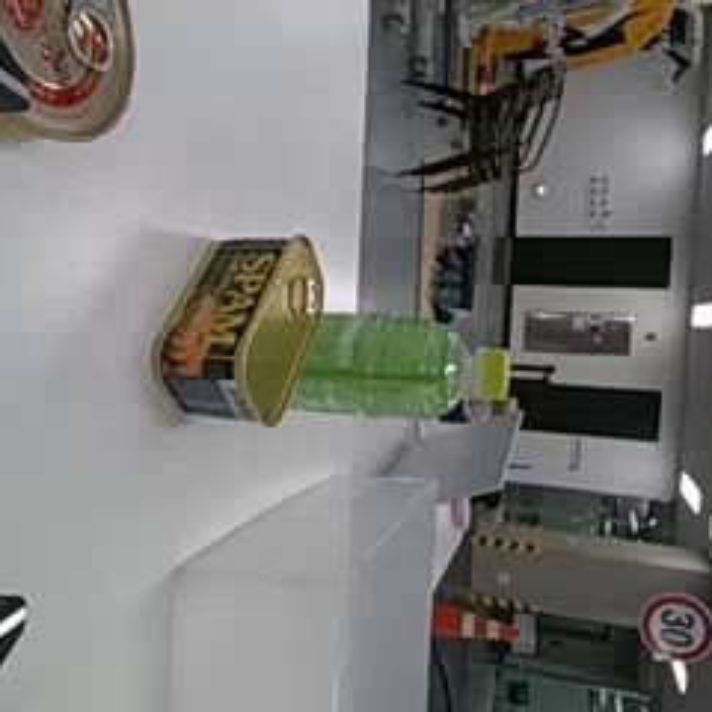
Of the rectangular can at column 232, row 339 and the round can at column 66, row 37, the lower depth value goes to the round can.
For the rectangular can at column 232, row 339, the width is 0.071 m.
